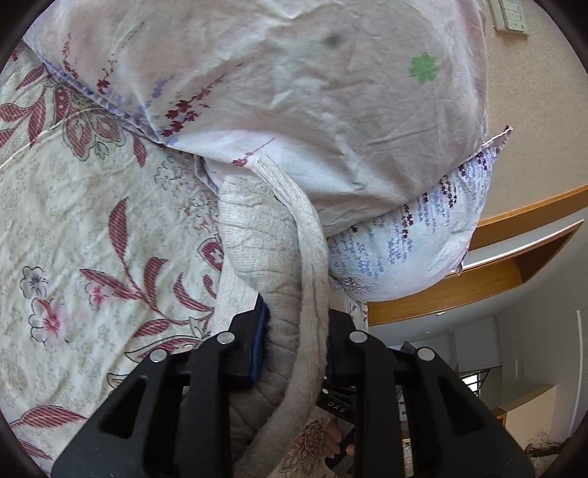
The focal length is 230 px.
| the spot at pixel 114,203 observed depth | 11.0 centimetres |
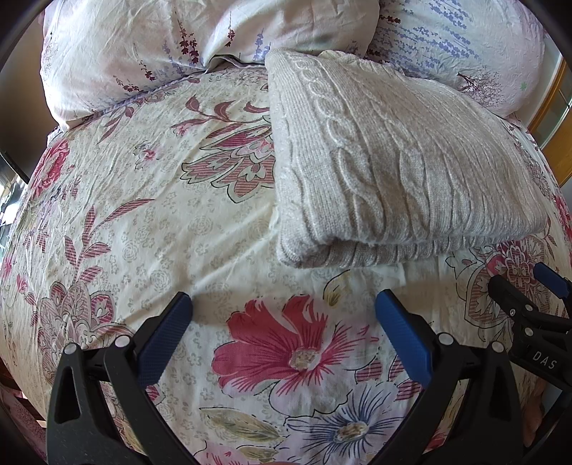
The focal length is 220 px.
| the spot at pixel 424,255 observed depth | 10.8 centimetres |
